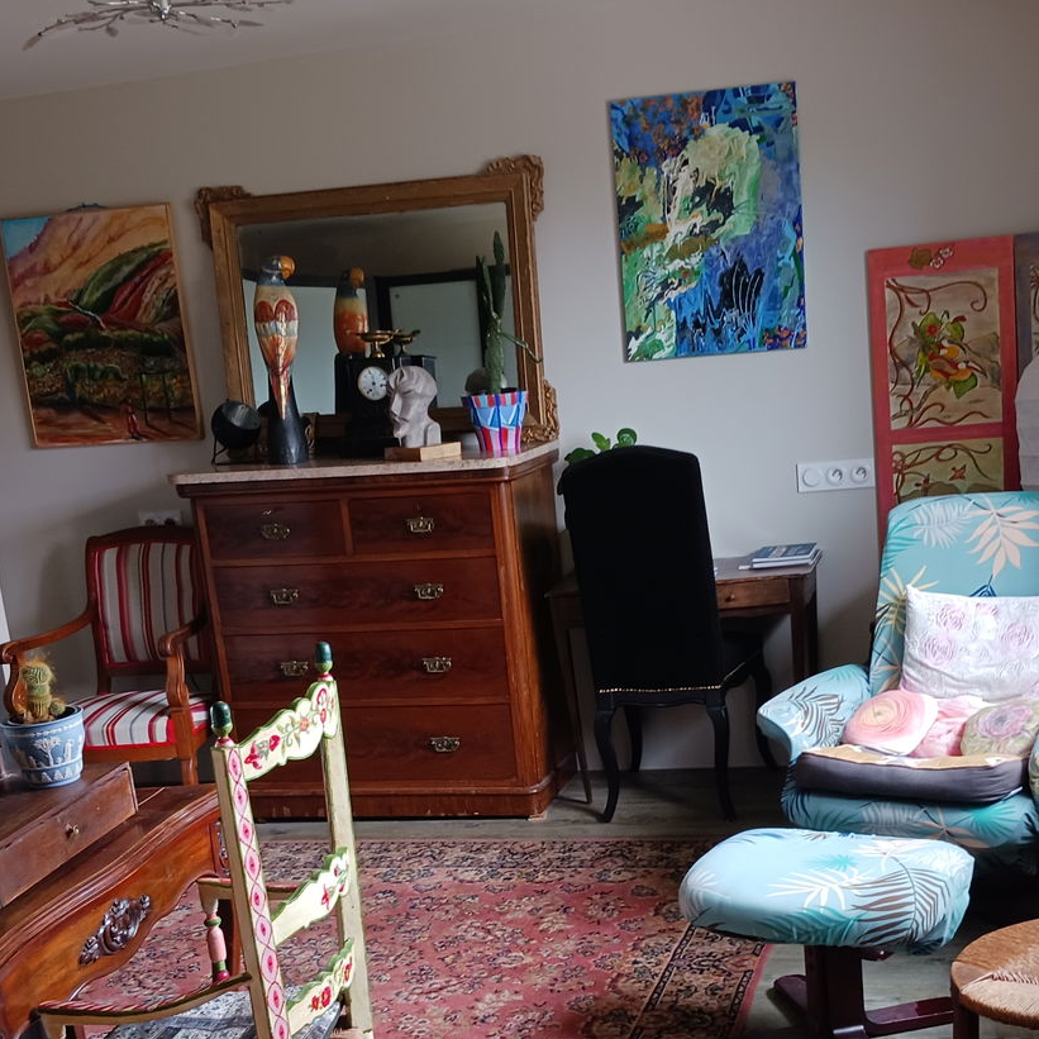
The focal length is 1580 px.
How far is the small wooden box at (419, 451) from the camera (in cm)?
455.8
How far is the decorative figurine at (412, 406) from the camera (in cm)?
449.4
